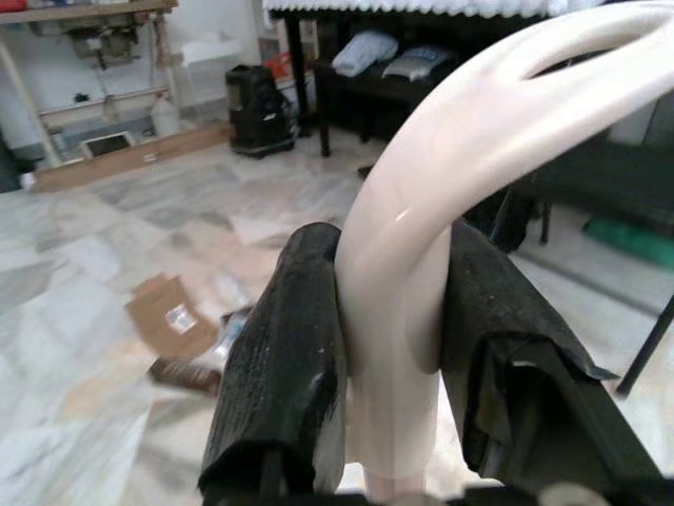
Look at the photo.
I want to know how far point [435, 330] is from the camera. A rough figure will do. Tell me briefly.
Somewhere near 7 cm.
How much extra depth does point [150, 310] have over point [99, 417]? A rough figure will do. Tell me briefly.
Approximately 18 cm.
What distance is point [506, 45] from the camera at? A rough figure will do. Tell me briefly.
7 cm, roughly.
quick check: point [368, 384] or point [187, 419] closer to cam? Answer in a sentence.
Point [368, 384] is closest.
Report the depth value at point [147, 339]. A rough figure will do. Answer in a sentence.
Point [147, 339] sits about 111 cm away.
